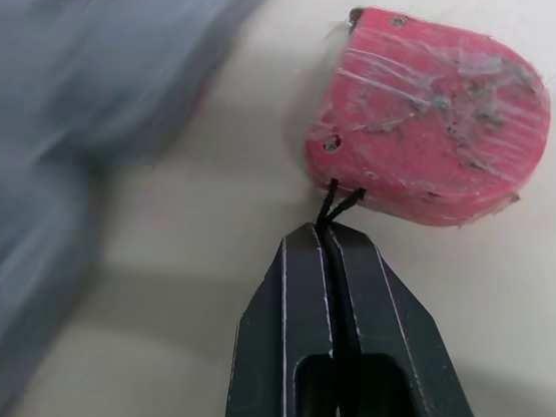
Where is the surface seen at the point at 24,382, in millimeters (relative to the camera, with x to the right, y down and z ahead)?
(-54, 37, 83)

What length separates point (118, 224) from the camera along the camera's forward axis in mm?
100

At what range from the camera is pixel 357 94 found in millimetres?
101

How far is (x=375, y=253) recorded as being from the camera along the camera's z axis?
8.2 centimetres

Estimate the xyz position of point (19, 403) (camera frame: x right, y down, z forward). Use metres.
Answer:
(-0.054, 0.041, 0.081)

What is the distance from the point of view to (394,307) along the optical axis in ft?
0.213

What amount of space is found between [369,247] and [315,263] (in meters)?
0.016

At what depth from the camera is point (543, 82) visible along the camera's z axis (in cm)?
11.4

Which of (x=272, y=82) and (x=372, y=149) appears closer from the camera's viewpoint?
(x=372, y=149)

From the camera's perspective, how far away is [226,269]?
9.3 centimetres

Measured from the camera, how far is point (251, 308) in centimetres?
6.6

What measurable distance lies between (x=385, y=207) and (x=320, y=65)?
0.174 ft

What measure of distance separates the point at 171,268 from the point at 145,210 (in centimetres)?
1.8

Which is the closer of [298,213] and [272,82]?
[298,213]

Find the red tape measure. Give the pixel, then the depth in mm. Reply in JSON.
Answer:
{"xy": [432, 123], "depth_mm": 97}

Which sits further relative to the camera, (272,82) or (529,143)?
(272,82)

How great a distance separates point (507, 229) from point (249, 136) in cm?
7.0

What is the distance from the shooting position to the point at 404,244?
9.4cm
